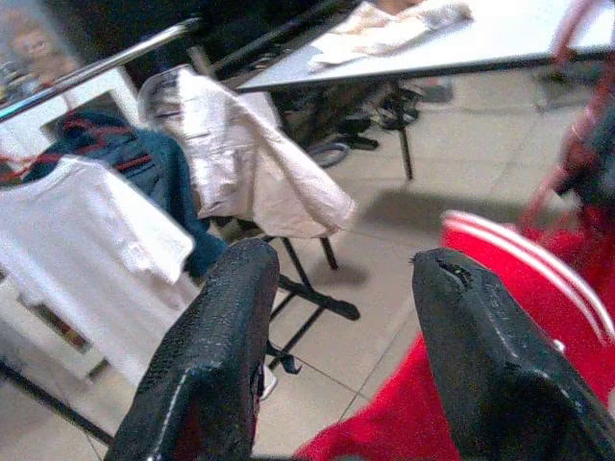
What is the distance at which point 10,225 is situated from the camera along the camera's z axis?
75.7cm

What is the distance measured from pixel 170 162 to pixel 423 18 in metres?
0.615

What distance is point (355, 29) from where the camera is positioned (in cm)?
91.8

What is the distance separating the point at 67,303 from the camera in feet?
2.818

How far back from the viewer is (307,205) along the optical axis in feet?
2.988

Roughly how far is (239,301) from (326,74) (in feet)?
2.937

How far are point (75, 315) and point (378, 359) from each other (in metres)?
0.752

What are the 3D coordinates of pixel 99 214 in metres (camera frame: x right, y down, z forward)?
(-0.397, -0.033, 0.726)

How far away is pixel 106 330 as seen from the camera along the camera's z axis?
91.0 cm

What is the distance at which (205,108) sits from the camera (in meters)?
0.793

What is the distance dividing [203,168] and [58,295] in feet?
1.380

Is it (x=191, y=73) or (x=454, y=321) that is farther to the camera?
(x=191, y=73)

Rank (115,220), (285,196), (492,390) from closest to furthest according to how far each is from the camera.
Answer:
(492,390) → (115,220) → (285,196)

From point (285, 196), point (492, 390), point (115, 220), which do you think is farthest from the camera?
point (285, 196)

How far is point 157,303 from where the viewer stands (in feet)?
2.853

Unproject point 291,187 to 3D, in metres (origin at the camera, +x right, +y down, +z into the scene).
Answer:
(-0.048, -0.102, 0.897)

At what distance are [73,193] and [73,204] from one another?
0.025 meters

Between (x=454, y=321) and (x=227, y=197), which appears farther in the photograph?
(x=227, y=197)

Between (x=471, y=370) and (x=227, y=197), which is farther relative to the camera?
(x=227, y=197)

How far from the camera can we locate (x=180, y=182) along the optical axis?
2.657 feet

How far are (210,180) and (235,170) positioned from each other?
5.8 centimetres

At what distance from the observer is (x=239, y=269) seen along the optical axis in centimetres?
8.0

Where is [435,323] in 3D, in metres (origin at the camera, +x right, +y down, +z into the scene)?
(0.027, 0.020, 0.086)
